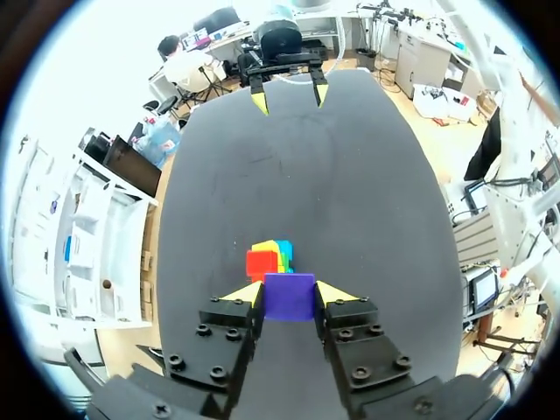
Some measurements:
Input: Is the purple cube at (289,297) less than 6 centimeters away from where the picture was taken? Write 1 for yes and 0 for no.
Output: 0
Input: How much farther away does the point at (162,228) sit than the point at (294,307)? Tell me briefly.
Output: Roughly 30.5 centimeters.
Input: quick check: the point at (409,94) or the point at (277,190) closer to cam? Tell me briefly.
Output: The point at (277,190) is closest.
